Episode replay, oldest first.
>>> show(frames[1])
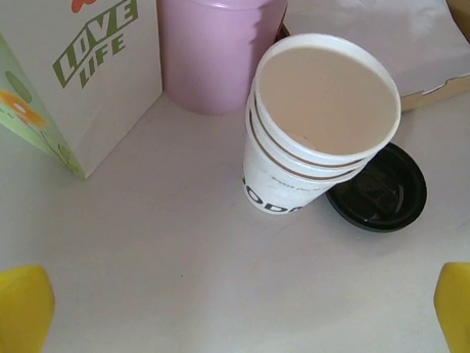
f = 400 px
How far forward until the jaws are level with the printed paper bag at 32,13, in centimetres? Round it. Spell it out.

thirteen centimetres

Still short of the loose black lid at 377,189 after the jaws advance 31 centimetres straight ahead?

no

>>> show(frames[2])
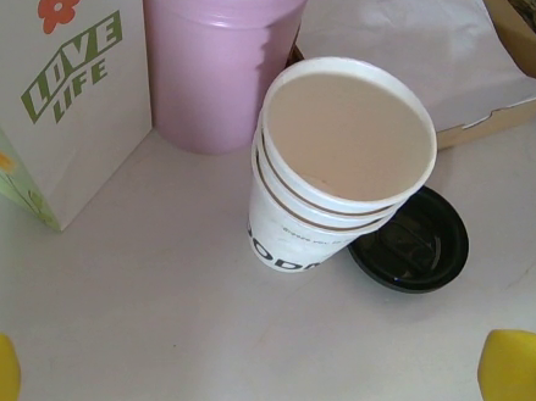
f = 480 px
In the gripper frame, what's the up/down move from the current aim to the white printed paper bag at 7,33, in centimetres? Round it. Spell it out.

four centimetres up

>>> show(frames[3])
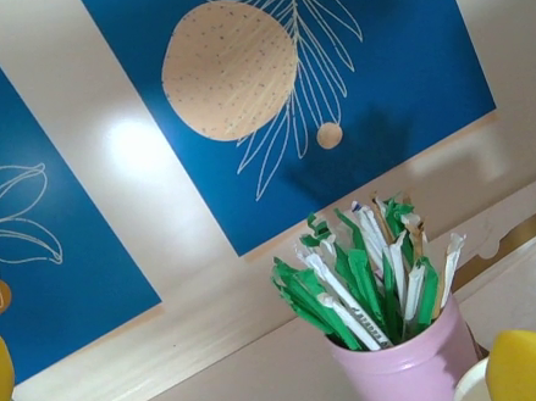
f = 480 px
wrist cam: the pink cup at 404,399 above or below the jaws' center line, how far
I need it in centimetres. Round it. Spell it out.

twenty-four centimetres down

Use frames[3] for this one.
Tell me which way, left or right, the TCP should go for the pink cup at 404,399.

right

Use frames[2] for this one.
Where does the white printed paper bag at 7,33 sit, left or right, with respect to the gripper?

left

